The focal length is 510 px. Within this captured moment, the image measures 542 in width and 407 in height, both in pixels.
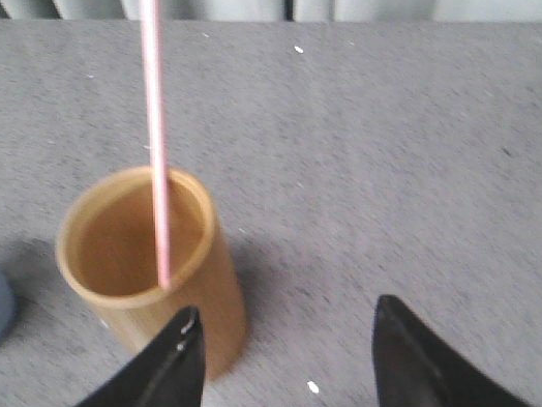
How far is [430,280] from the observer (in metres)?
0.37

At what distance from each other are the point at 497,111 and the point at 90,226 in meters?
0.38

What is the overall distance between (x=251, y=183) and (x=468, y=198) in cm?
18.0

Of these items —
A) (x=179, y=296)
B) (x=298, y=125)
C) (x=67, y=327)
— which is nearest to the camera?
(x=179, y=296)

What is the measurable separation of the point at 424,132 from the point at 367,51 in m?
0.13

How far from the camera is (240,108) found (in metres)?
0.50

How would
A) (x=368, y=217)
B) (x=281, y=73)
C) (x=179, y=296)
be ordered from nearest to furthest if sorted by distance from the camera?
(x=179, y=296) < (x=368, y=217) < (x=281, y=73)

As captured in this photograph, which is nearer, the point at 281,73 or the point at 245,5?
the point at 281,73

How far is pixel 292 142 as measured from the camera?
1.536ft

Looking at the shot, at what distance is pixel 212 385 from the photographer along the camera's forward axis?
33.9 centimetres

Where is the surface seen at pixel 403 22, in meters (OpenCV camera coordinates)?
(0.147, -0.201, 0.563)

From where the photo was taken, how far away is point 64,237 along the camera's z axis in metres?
0.26

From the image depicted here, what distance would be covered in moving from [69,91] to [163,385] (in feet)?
1.69

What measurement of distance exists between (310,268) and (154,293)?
170 millimetres

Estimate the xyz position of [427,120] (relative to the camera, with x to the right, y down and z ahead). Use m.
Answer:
(0.146, -0.077, 0.471)

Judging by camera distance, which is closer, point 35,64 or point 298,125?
point 298,125

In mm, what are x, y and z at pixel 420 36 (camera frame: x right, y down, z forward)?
(161, -179, 545)

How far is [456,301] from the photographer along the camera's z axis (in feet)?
1.18

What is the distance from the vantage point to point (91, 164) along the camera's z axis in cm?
47.0

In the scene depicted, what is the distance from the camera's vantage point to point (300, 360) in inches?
13.54

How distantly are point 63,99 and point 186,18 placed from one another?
190 millimetres

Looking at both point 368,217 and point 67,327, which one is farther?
point 368,217

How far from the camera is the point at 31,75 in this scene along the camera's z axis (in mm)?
556
